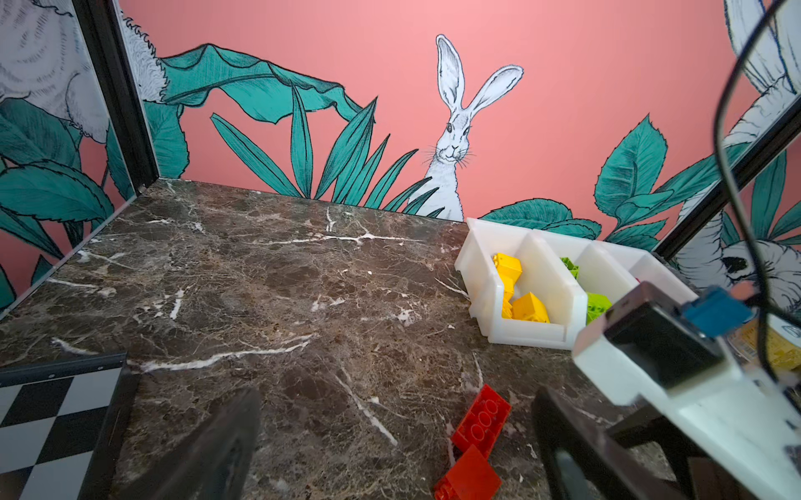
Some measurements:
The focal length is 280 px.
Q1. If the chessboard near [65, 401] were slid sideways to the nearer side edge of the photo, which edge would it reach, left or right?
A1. Left

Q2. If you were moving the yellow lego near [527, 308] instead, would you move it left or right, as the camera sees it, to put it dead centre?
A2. Left

